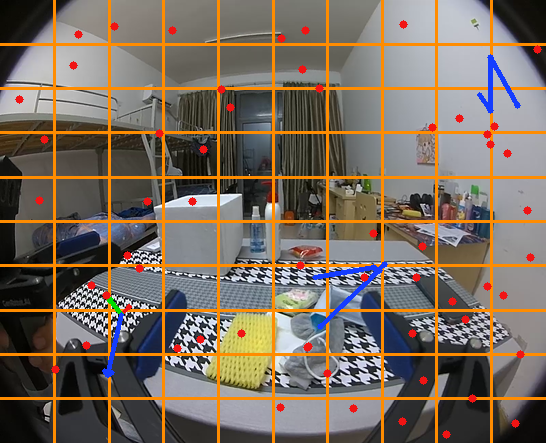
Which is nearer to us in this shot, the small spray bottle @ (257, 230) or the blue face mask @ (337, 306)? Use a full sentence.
In the comparison between the small spray bottle @ (257, 230) and the blue face mask @ (337, 306), the closer to the camera is the blue face mask.
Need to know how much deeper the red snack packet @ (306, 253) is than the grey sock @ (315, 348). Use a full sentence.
With the grey sock @ (315, 348) set to zero depth, the red snack packet @ (306, 253) sits at 31.8 centimeters.
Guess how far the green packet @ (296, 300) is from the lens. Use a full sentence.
The green packet @ (296, 300) sits 35.3 centimeters from the camera.
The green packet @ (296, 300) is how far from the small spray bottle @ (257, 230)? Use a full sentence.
The green packet @ (296, 300) lies at a distance from the small spray bottle @ (257, 230) of about 27.3 centimeters.
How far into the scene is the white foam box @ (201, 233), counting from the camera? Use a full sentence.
The camera is separated from the white foam box @ (201, 233) by 42.8 centimeters.
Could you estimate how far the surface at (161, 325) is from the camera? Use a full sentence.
Measured from the camera, the surface at (161, 325) is 7.7 centimeters away.
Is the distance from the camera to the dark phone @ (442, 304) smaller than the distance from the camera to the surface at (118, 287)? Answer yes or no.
yes
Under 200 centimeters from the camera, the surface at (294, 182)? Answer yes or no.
no
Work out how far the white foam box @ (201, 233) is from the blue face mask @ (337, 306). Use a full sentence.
The white foam box @ (201, 233) and the blue face mask @ (337, 306) are 30.5 centimeters apart.
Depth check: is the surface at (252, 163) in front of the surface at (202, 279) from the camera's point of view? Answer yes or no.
no
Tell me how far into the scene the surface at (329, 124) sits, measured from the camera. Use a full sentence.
The surface at (329, 124) has a depth from the camera of 355.0 centimeters.
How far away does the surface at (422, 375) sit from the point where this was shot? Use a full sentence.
Looking through the camera, the surface at (422, 375) is about 4.3 centimeters away.
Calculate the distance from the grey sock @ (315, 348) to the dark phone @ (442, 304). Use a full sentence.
The distance separating the grey sock @ (315, 348) and the dark phone @ (442, 304) is roughly 28.0 centimeters.
